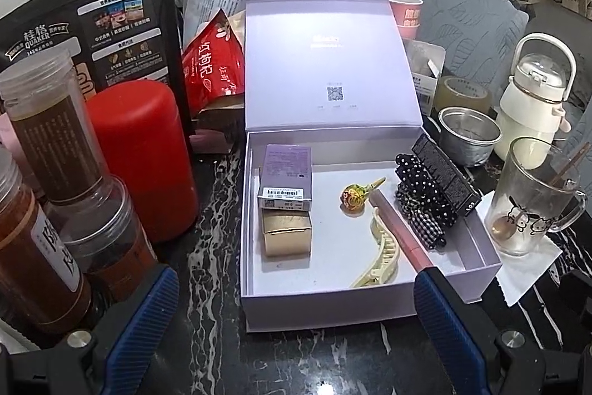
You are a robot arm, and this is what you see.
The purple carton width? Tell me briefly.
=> Approximately 50 mm.
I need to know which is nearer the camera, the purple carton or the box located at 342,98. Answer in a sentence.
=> The purple carton is nearer the lens.
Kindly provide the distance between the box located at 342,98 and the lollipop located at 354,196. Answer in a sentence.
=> It's about 129 mm.
